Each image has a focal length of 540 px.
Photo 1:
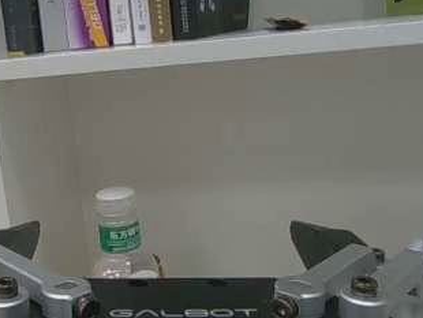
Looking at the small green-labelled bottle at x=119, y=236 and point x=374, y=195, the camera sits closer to the small green-labelled bottle at x=119, y=236.
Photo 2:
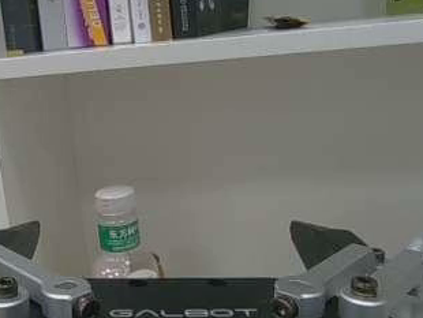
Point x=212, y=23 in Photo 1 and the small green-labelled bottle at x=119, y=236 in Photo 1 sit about 8.8 inches from each other.
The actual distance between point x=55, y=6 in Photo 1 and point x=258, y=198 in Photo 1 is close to 14.4 inches.
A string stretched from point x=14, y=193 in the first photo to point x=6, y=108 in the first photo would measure 3.2 inches.
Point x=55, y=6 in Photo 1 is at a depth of 19.7 inches.
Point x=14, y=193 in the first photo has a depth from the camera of 19.5 inches.
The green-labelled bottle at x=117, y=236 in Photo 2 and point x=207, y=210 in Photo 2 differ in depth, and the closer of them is the green-labelled bottle at x=117, y=236 in Photo 2.
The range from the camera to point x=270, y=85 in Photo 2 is 26.7 inches.
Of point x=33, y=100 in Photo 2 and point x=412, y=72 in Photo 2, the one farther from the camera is point x=412, y=72 in Photo 2.
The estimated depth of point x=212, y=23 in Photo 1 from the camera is 20.5 inches.
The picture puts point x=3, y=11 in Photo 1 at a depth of 19.1 inches.
